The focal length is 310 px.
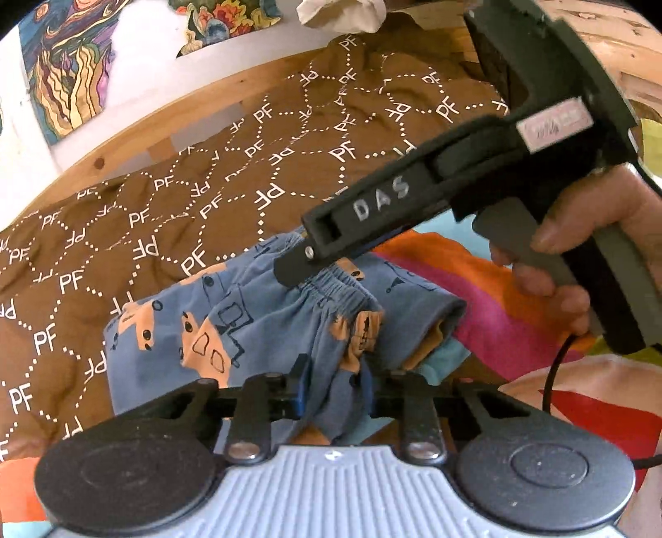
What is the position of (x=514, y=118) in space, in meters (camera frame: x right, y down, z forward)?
(0.062, -0.058, 0.081)

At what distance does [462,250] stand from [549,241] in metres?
0.12

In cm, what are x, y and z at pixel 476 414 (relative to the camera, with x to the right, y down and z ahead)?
(3.7, 3.4, 7.0)

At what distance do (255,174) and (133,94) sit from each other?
1.217ft

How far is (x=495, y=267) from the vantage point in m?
0.20

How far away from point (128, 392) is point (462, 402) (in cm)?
20.7

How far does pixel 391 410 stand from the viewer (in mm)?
93

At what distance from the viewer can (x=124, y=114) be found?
1.314 ft

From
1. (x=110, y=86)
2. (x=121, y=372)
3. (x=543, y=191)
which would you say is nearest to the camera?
(x=543, y=191)

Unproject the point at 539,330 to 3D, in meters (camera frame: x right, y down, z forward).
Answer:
(0.125, 0.027, 0.157)

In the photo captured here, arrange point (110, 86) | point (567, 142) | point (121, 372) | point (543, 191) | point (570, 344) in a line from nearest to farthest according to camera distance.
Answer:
point (567, 142), point (543, 191), point (570, 344), point (121, 372), point (110, 86)

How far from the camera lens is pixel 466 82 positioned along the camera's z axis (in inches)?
12.24

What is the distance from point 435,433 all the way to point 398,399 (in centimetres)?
2.7

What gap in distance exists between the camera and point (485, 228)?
130mm

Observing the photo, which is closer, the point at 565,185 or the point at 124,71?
the point at 565,185

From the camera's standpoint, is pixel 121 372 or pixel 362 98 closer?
pixel 121 372

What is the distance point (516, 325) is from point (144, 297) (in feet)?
1.07

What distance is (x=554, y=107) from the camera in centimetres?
7.0

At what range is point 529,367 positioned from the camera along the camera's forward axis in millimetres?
149

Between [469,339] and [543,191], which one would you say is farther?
[469,339]

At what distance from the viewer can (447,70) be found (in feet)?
1.24

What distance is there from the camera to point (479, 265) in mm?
201

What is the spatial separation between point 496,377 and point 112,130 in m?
0.66
